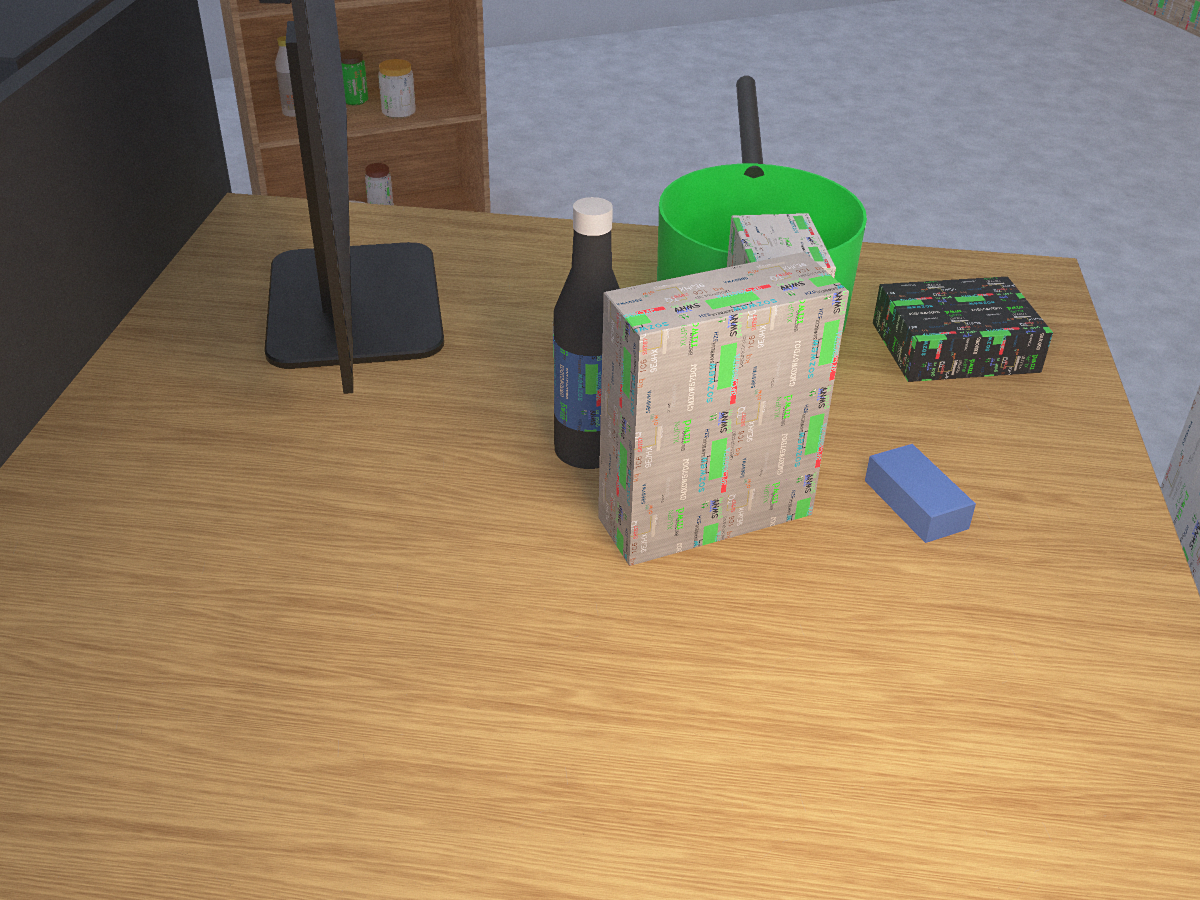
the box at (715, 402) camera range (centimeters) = 88.8
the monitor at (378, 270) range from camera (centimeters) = 128.8
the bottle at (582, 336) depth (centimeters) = 96.8
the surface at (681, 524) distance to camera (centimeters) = 95.0
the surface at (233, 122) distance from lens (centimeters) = 353.4
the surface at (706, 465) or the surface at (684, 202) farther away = surface at (684, 202)
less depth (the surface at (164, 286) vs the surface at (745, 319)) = surface at (745, 319)
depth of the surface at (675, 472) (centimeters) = 91.4
